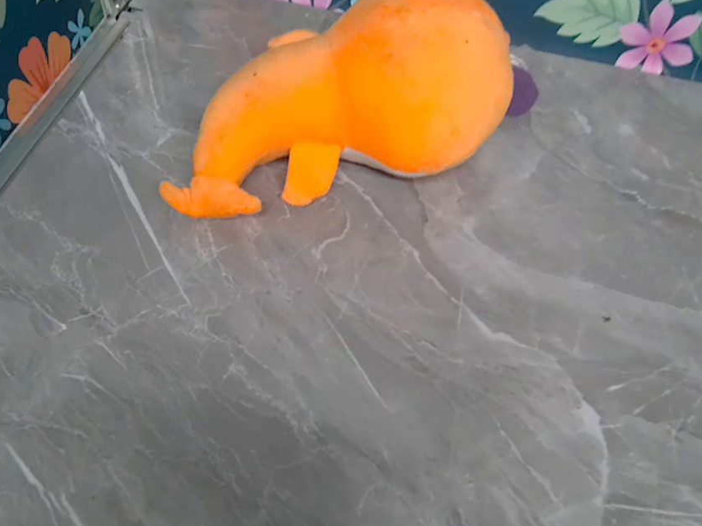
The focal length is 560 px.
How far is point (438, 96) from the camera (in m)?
0.32
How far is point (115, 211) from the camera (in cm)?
36.0
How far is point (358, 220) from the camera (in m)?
0.36
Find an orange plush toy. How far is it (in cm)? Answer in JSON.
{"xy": [391, 92], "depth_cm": 31.9}
